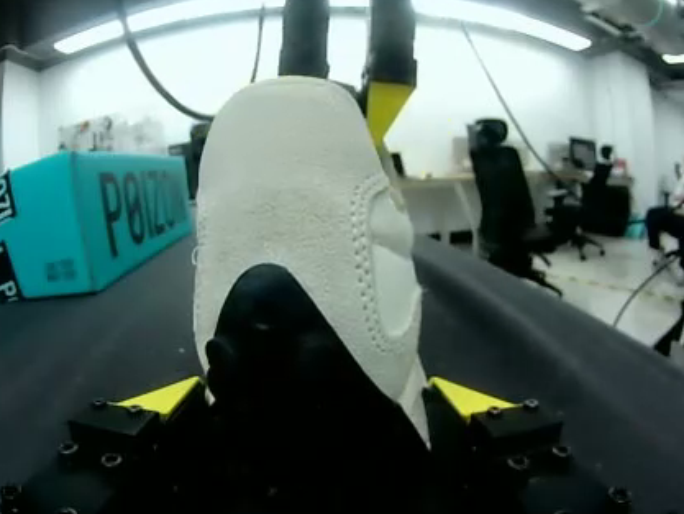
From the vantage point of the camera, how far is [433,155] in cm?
324.9

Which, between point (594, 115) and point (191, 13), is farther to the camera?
point (594, 115)

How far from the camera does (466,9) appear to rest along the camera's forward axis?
2.651 m

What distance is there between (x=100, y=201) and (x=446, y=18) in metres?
3.930

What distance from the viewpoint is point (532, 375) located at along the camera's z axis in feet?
0.463

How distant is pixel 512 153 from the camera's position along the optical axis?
1.674 metres

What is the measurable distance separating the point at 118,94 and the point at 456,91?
11.233 feet

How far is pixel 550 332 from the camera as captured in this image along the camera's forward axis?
0.581 feet

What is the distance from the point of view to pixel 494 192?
1.790 m

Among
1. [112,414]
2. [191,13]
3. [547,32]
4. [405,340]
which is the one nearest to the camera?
[112,414]

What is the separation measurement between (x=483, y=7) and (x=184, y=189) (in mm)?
3480

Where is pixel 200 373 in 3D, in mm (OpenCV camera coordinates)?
(-74, 62, 165)

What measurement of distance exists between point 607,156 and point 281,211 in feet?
11.192

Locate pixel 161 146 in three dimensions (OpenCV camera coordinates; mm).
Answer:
(-1533, -952, 2581)

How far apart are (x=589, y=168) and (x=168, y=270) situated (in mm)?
4664

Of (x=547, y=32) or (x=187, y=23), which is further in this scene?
(x=547, y=32)

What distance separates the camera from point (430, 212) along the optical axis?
335.5 centimetres

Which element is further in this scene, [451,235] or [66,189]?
[451,235]

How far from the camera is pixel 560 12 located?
8.573 ft

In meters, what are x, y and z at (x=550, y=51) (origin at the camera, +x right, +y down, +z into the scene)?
(2.711, -2.590, 3.263)

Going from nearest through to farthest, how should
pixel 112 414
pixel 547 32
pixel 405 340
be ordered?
pixel 112 414 < pixel 405 340 < pixel 547 32

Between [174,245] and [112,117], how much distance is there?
3.163m

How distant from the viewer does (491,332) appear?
0.187 metres
